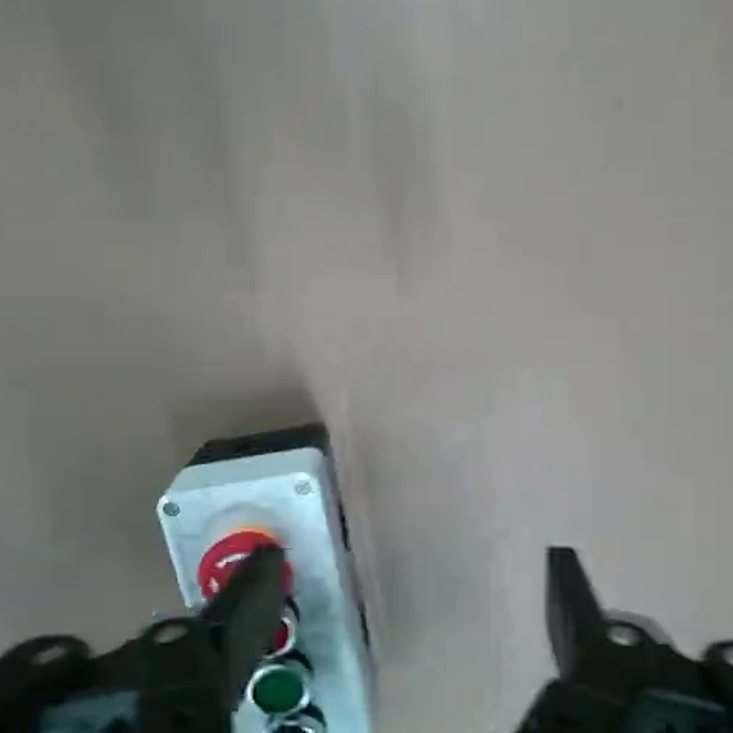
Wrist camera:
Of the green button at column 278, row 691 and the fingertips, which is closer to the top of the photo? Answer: The fingertips.
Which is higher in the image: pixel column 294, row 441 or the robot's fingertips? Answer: Pixel column 294, row 441.
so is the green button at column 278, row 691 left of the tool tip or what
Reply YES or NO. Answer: YES.
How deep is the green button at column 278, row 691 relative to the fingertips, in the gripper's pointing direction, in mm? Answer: 104
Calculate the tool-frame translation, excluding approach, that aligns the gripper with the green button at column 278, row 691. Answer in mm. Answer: 73 left / 111 down
